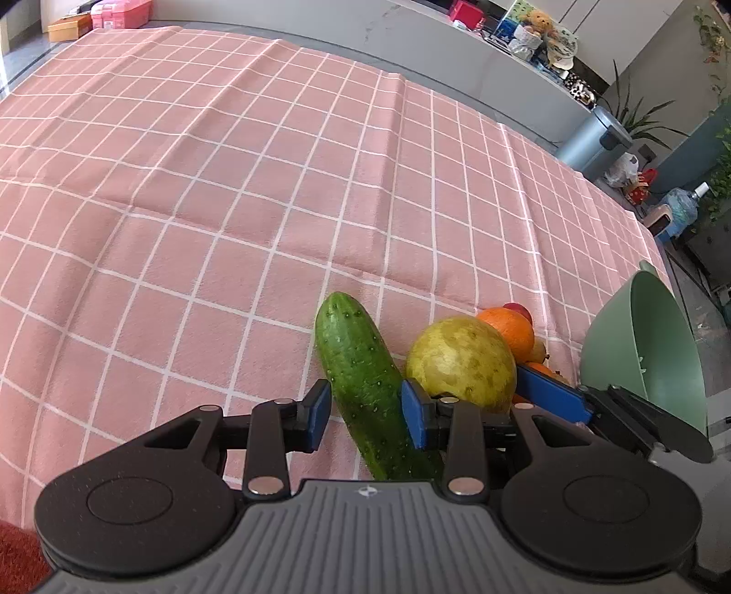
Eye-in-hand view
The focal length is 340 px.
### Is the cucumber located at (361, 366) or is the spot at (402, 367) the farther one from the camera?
the spot at (402, 367)

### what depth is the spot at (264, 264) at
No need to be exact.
approximately 0.21 metres

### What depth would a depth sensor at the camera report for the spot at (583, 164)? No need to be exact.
approximately 1.24 metres

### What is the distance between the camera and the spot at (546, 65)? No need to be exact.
approximately 1.22 metres

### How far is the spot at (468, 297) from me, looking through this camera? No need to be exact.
approximately 0.25 metres

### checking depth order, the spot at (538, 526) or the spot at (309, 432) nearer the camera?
the spot at (538, 526)

